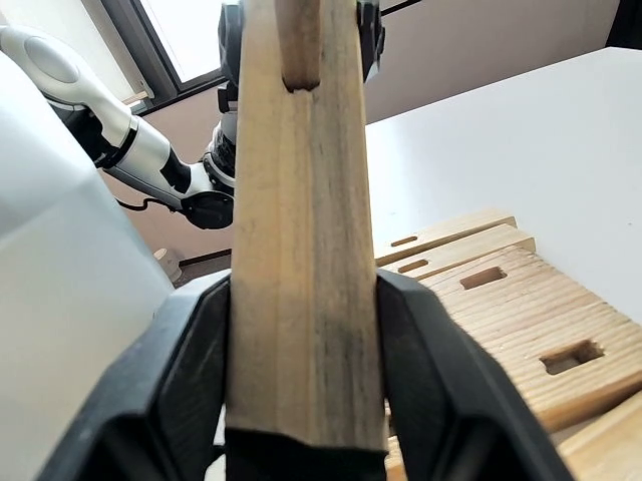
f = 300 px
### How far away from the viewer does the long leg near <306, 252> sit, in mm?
85 millimetres.

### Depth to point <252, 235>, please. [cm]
8.9 centimetres.

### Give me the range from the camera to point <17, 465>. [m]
0.163 metres.

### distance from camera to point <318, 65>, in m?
0.099 metres.

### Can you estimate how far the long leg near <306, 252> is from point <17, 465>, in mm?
217 millimetres.

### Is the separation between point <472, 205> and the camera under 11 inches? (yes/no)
No.

